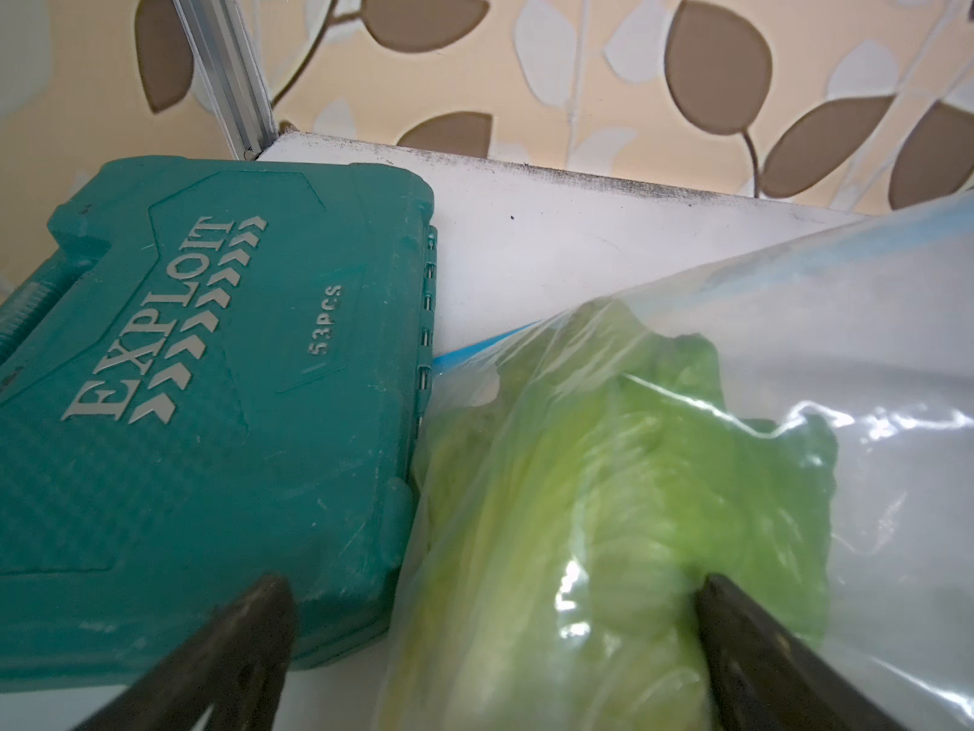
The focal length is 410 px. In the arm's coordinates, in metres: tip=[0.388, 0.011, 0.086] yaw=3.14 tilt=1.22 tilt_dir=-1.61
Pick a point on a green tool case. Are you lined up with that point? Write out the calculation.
Green tool case: pixel (164, 380)
Going straight down, the gripper lands at: (486, 619)
Offset right in the picture ≈ -0.120 m
Offset up in the picture ≈ 0.071 m
Picture right, in the arm's axes = (cos(yaw), sin(yaw)) = (cos(3.14), sin(3.14)) = (-1.000, 0.002)
Picture up, in the arm's axes = (-sin(yaw), cos(yaw)) = (-0.002, -1.000)
Move = offset right × picture right + offset up × picture up = -0.120 × (-1.000, 0.002) + 0.071 × (-0.002, -1.000) = (0.120, -0.071) m
New position = tip + move = (0.388, 0.011) + (0.120, -0.071) = (0.508, -0.060) m
Distance to move = √(0.120² + (-0.071)²) = 0.139 m
Lined up (within 0.02 m)? 0.139 ≥ 0.02, so no
